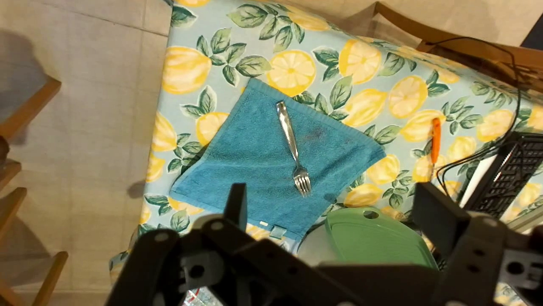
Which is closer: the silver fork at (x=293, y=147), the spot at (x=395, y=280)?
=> spot at (x=395, y=280)
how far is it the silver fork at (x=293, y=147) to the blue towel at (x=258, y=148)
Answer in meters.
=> 0.061
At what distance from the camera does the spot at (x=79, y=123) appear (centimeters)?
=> 125.5
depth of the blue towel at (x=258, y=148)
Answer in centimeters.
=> 54.7
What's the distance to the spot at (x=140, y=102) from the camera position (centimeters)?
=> 124.9
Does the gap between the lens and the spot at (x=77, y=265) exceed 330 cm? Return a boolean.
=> False
